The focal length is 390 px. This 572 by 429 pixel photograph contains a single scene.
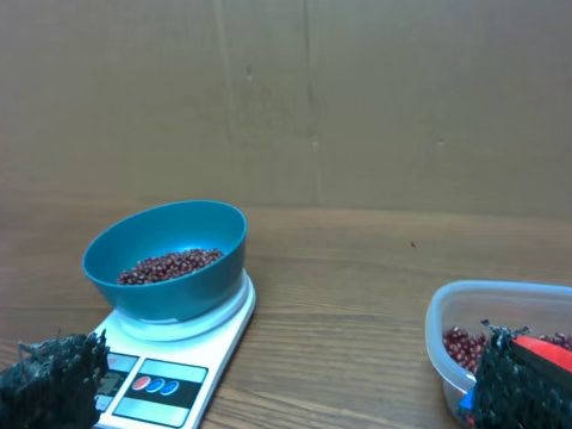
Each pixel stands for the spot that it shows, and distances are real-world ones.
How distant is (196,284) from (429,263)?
29.7 cm

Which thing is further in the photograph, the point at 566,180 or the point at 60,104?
the point at 60,104

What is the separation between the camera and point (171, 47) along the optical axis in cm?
62.4

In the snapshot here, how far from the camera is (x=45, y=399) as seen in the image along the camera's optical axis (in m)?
0.07

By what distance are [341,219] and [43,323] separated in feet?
1.39

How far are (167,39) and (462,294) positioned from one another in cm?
57.0

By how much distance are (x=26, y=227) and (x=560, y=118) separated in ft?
2.89

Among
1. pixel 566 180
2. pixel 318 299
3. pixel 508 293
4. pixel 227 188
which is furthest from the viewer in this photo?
pixel 227 188

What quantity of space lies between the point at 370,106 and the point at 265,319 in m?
0.34

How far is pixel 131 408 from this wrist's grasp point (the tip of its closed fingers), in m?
0.29

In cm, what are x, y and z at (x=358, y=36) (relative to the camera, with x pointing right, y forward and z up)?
(10.0, 53.2, 24.8)

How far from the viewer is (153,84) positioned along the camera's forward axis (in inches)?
26.10

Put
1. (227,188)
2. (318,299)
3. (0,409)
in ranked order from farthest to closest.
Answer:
(227,188) → (318,299) → (0,409)

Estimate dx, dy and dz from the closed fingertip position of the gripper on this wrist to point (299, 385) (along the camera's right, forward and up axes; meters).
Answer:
(0.010, 0.250, -0.118)

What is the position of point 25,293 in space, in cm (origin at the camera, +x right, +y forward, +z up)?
(-35.0, 52.4, -10.6)

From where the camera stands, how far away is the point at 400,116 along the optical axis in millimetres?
559

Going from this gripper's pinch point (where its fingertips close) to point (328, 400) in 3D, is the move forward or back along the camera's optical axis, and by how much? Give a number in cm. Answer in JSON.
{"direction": "forward", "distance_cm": 23.3}

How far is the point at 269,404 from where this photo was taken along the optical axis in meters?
0.33

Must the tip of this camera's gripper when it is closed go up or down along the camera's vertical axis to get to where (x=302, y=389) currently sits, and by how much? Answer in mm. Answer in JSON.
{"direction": "down", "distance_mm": 120}

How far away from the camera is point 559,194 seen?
536 millimetres

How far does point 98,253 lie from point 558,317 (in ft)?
1.44

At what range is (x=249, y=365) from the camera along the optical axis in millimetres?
372

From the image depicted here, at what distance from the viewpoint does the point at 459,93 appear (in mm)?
522

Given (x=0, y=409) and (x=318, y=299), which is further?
(x=318, y=299)

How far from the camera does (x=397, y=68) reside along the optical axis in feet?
1.75

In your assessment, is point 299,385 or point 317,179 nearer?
point 299,385

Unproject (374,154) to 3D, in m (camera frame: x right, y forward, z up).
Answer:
(0.138, 0.596, 0.093)
